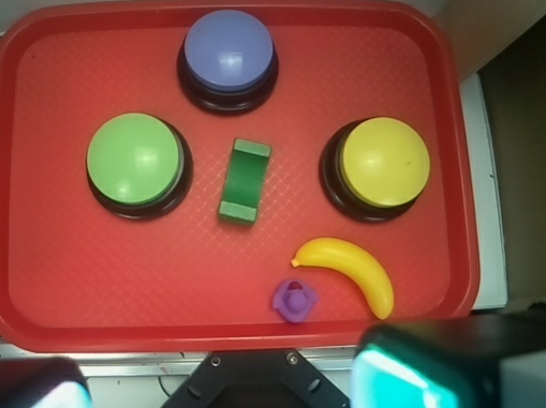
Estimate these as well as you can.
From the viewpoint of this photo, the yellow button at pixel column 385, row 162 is 263 millimetres away.
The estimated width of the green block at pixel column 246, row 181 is 29 millimetres.
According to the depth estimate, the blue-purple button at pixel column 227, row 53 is 272 millimetres from the camera.
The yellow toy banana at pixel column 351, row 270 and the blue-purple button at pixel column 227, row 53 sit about 196 millimetres from each other.
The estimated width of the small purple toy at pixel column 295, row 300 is 31 millimetres.
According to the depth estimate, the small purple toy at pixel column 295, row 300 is 270 millimetres from the camera.
